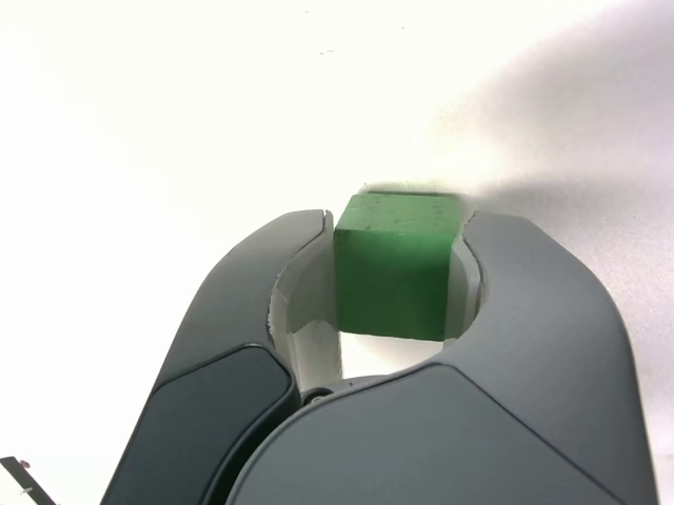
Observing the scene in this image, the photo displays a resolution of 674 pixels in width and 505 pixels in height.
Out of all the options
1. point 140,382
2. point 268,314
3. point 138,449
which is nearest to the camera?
point 138,449

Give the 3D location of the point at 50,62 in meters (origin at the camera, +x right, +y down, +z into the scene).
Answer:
(-0.124, -0.083, 0.178)

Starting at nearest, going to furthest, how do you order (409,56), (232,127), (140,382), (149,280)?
(409,56)
(232,127)
(149,280)
(140,382)

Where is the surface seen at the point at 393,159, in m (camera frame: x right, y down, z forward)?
(0.024, -0.038, 0.165)

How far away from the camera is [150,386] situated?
251 millimetres

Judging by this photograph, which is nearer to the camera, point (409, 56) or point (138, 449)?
point (138, 449)

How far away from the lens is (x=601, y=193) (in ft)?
0.507

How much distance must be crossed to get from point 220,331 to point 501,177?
4.95 inches

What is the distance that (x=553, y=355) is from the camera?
2.52 inches

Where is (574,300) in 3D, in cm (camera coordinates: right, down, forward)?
(4.3, 0.9, 7.4)

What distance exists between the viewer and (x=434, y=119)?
15.6cm

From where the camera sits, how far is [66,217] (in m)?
0.211

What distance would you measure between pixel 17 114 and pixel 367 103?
165 millimetres

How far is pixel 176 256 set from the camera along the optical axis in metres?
0.207

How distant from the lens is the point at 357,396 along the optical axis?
0.201ft

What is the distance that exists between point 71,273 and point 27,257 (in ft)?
0.089

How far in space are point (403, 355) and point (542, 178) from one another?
99 millimetres

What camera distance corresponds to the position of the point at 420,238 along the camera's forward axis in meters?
0.115

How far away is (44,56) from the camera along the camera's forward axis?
6.97 inches

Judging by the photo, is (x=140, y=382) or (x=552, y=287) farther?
(x=140, y=382)

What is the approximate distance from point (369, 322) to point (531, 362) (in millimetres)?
64

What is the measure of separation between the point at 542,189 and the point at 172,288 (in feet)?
0.595

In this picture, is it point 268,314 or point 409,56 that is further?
point 409,56
